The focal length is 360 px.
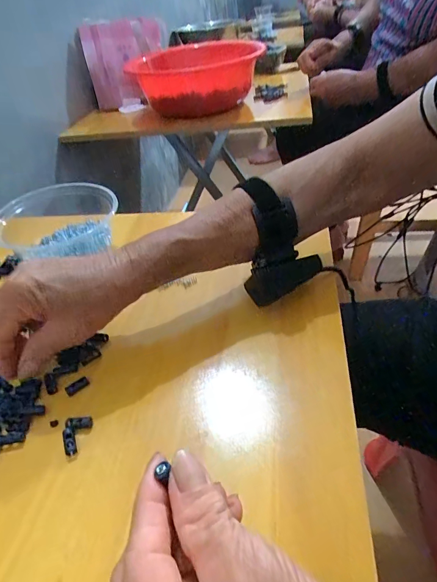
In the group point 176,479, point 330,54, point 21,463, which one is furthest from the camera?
point 330,54

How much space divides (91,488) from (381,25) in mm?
1038

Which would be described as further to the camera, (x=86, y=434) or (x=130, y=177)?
(x=130, y=177)

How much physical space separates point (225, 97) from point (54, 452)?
81.7 cm

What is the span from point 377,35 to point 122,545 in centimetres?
104.8

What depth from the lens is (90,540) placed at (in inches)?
8.54

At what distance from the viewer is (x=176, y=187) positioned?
169.2 cm

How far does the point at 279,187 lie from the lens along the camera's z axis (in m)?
0.31

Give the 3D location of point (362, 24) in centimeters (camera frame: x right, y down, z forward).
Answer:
(36.1, -66.9, 90.8)

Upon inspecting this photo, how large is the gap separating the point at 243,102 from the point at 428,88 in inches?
28.21

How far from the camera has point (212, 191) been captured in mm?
1182

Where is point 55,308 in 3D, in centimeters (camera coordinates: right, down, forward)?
(-12.0, 1.3, 26.5)

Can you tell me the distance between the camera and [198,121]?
853 millimetres

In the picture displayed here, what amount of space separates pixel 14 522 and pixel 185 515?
0.491 ft

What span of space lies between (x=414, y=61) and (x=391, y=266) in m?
0.60

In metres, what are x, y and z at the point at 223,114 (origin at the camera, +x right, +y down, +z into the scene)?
(0.013, -0.425, 0.871)

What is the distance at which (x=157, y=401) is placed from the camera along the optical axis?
284mm

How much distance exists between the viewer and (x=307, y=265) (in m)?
0.34

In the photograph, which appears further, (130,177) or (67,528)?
(130,177)

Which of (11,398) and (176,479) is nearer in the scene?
(176,479)

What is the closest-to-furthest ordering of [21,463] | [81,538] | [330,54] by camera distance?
1. [81,538]
2. [21,463]
3. [330,54]

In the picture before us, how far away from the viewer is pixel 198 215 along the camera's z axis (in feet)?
0.99
